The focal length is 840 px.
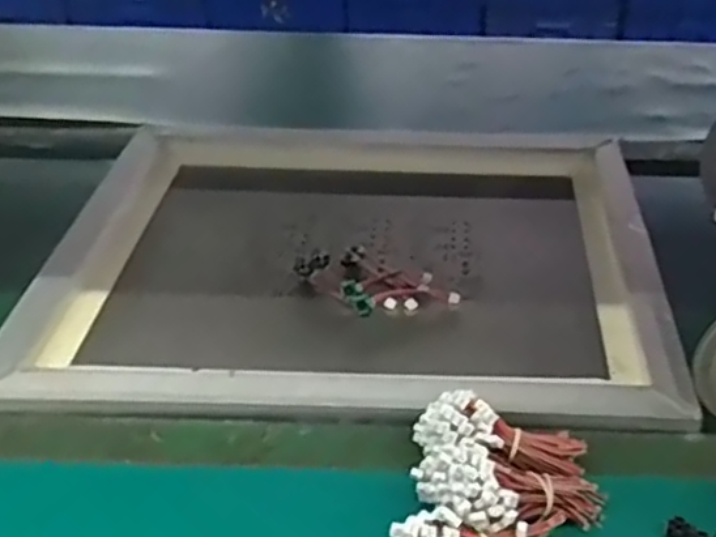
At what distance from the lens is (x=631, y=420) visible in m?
0.573

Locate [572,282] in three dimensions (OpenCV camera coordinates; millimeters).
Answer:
(191, 13, 727)

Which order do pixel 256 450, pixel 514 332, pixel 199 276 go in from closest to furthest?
pixel 256 450
pixel 514 332
pixel 199 276

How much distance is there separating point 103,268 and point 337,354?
228 mm

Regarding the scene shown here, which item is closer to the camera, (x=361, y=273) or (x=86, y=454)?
(x=86, y=454)

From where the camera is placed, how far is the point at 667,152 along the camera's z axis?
37.63 inches

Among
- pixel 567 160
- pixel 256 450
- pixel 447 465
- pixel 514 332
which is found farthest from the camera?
pixel 567 160

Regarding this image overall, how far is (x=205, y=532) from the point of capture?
1.624 feet

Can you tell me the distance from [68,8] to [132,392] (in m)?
2.301

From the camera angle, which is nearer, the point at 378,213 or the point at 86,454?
the point at 86,454

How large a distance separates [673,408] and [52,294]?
502mm

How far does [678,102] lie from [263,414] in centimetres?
72.7

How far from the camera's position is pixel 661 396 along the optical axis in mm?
583

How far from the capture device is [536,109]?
1.045 metres

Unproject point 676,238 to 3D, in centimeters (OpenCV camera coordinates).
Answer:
(30.7, -2.9, 77.9)

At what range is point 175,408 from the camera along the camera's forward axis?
1.993 ft

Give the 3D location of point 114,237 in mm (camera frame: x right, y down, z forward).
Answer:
(-220, -28, 801)

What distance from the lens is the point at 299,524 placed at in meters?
0.503

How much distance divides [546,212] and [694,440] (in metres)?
0.321

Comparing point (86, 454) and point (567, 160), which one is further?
point (567, 160)

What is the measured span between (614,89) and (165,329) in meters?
0.694

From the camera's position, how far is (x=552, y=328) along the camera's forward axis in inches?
26.54

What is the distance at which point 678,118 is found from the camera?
1.008 metres
